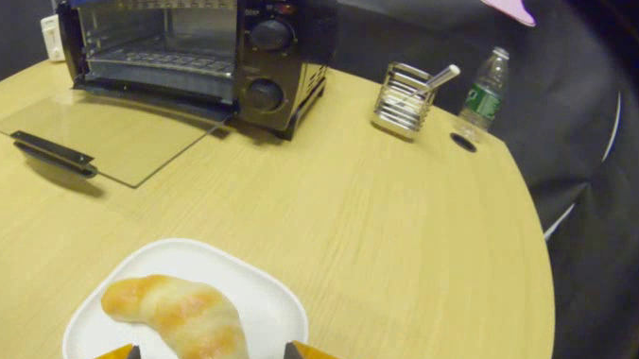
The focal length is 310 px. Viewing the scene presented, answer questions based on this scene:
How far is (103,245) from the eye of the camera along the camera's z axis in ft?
0.605

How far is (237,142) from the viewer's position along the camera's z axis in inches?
13.17

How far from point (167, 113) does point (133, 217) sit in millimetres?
198

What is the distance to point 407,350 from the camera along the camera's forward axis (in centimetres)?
18.6

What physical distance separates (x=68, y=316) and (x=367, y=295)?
22.3 centimetres

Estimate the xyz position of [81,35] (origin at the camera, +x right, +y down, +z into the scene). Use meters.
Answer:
(-0.301, -0.269, 0.293)

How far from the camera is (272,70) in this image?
0.294 metres

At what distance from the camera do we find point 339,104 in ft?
1.593

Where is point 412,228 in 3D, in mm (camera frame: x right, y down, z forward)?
(96, 49, 293)

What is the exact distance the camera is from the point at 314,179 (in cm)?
31.1

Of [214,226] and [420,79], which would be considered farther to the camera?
[420,79]

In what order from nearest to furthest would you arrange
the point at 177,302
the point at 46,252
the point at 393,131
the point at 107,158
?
the point at 177,302 → the point at 46,252 → the point at 107,158 → the point at 393,131

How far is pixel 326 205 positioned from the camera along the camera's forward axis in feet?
0.935

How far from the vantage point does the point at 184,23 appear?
1.493ft

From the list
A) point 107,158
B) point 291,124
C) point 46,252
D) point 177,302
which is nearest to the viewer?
point 177,302

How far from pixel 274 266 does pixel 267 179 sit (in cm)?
11.0

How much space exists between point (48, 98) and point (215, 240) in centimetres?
44.6

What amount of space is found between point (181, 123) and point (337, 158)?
19.4 cm

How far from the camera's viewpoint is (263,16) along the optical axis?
253mm

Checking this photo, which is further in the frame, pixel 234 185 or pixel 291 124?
pixel 291 124

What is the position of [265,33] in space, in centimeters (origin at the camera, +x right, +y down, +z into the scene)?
(-3.6, -16.1, 25.8)

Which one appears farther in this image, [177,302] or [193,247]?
[193,247]

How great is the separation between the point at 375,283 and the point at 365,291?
1.3 cm
